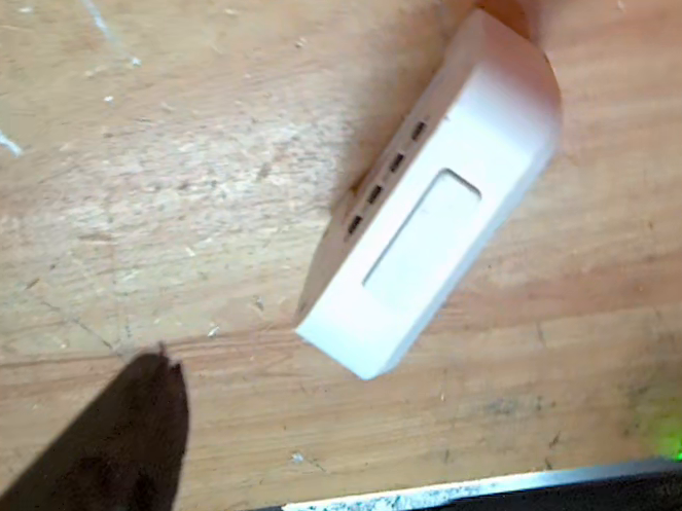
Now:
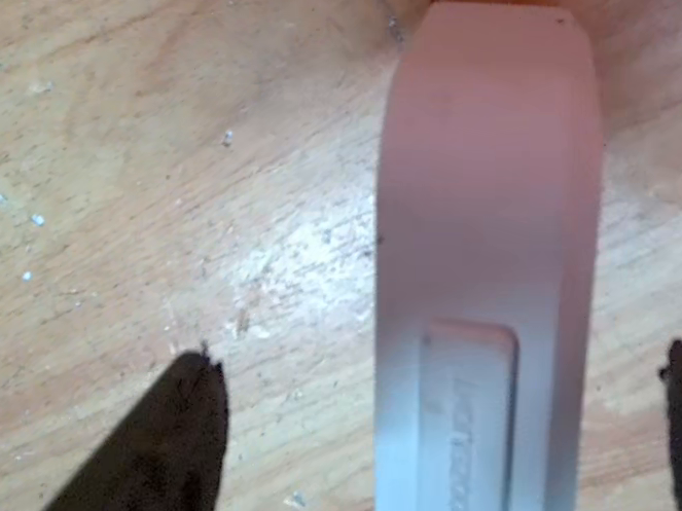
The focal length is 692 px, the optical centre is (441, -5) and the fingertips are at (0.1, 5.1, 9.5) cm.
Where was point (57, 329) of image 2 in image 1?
[117, 143]
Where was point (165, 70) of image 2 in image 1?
out of view
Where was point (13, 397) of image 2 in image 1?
[59, 187]
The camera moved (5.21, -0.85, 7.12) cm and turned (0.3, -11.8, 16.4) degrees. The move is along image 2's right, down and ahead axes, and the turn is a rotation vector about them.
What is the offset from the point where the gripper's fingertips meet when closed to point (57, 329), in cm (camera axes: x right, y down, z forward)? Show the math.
In image 1: (117, 143)
Lens distortion: small
Without the rotation = (117, 143) rotated by (-0.3, 11.8, -16.4) degrees = (326, 198)
Shift in x = 326 - 57 = 269 px
Pixels from centre = 326 - 441 = -115 px
Depth = (focal length * move right - pixels from centre * move ahead) / shift = (692 * 5.21 - (-115) * 7.12) / 269 = (3605.32 - (-818.8)) / 269 = 4424.12 / 269 = 16.4 cm
Right of the camera ≈ -9.1 cm
Down from the camera ≈ 7.5 cm
From the fingertips = (right, down, depth) - fingertips = (-9.1, 7.5, 16.4) - (0.1, 5.1, 9.5) = (-9.2, 2.4, 6.9) cm
Between the fingers? no
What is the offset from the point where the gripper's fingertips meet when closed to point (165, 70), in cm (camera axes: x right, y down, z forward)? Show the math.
In image 1: out of view, so can't triangulate
Depth by eye ≈ 14.7 cm
Right of the camera = (x - centre x) * depth / focal length = (165 - 441) * 14.7 / 692 = -5.9 cm
Down from the camera = (y - centre y) * depth / focal length = (70 - (-5)) * 14.7 / 692 = 1.6 cm
From the fingertips = (right, down, depth) - fingertips = (-5.9, 1.6, 14.7) - (0.1, 5.1, 9.5) = (-6.0, -3.5, 5.2) cm
Between the fingers? no
